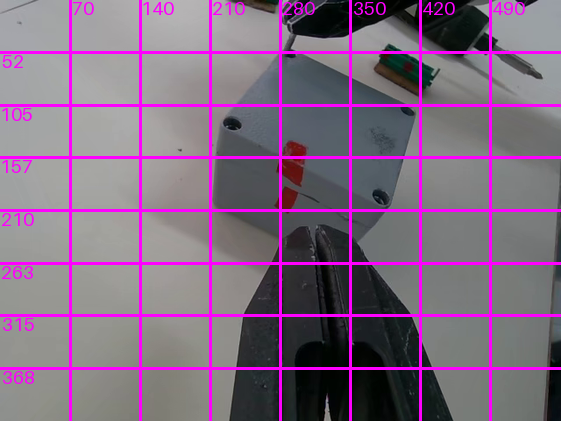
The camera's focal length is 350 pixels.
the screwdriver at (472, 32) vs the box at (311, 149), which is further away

The screwdriver lies farther out.

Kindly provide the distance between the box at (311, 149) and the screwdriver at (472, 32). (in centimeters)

Roughly 27.2 centimetres in a straight line.

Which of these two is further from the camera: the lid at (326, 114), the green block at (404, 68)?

The green block, by depth.

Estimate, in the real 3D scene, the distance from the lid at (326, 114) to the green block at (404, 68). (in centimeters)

16.3 centimetres

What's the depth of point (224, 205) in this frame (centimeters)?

It's roughly 18.0 centimetres from the lens.

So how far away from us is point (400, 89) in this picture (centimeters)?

28.5 centimetres or so.

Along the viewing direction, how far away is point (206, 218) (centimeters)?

The depth is 17.9 centimetres.

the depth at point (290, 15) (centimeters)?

18.8 centimetres, roughly.

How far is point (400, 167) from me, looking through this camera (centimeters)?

It's 15.6 centimetres away.

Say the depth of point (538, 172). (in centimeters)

I'd say 27.5 centimetres.

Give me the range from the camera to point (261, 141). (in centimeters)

I'd estimate 14.2 centimetres.

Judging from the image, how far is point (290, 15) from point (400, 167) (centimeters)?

About 10.5 centimetres.

